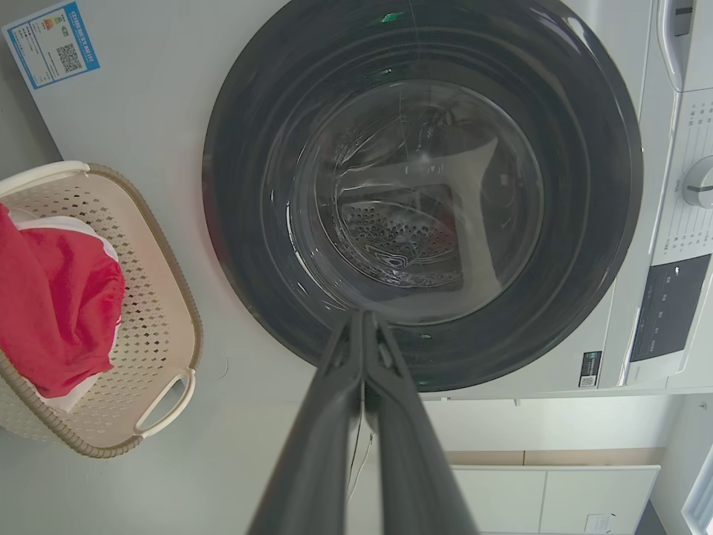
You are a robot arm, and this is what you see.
* **point <39, 276> observed depth:** 33.7 centimeters
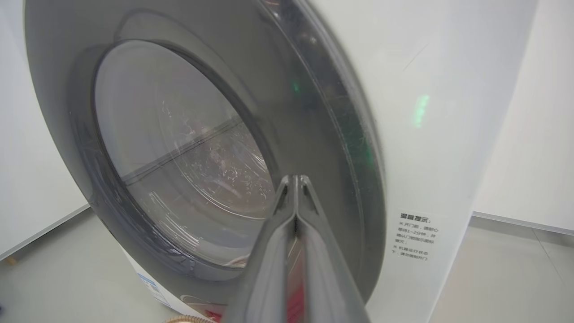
* **point <73, 262> observed depth:** 75.1 centimeters
